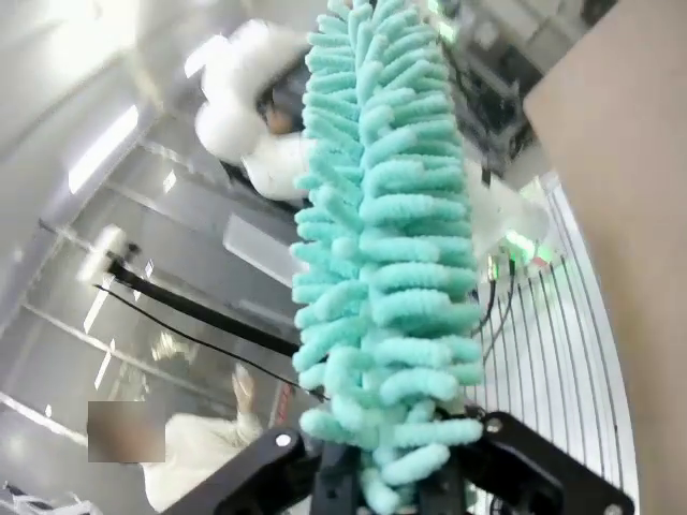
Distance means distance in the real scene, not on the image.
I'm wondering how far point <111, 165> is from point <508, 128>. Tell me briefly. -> I'd say 9.5 ft.
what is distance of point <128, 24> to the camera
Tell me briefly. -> Estimated at 6.8 ft.
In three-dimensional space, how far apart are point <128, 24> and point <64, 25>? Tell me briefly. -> I get 2.3 ft.
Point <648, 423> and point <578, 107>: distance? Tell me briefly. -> ~1.7 ft
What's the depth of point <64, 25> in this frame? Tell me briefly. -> It's about 4.8 ft away.
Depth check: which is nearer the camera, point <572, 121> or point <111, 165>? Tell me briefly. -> Point <572, 121> is the nearer one.
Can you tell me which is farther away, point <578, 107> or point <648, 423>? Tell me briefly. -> Point <578, 107> is further away.
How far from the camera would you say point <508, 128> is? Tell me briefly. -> Looks like 5.7 ft.
